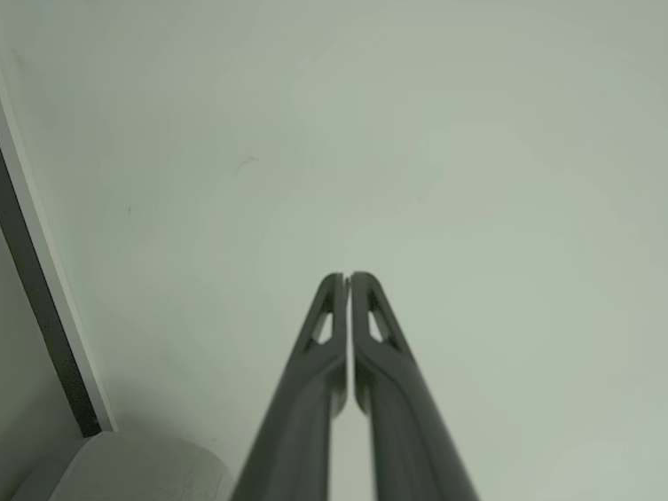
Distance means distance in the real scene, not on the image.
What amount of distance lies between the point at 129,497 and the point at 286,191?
1.550 feet

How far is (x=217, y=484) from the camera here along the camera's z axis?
64.6 centimetres

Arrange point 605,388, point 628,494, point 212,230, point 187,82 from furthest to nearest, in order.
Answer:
point 628,494
point 605,388
point 212,230
point 187,82

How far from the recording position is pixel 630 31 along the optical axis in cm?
49.6

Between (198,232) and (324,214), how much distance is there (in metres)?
0.186

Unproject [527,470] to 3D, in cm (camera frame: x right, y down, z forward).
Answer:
(38.8, 44.1, 85.4)

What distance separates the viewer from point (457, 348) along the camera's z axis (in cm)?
72.0

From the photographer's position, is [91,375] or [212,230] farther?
[91,375]

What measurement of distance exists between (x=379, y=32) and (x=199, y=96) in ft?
0.768

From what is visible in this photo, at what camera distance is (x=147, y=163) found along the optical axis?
585mm

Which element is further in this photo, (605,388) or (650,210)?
(605,388)

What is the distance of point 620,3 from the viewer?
484mm

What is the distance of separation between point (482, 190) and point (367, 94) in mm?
203

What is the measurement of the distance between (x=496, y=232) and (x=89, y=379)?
721 mm

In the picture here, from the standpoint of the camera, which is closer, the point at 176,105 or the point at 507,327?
the point at 176,105

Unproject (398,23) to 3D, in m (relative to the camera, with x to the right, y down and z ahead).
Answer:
(0.076, -0.266, 0.502)

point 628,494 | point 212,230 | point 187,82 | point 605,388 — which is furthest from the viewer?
point 628,494

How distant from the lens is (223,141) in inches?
22.42

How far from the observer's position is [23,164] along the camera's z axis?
58.0 centimetres

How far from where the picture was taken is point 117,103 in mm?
550

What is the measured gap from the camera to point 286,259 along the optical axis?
648mm

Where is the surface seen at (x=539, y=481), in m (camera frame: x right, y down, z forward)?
(0.421, 0.474, 0.869)

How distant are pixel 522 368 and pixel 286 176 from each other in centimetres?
51.4
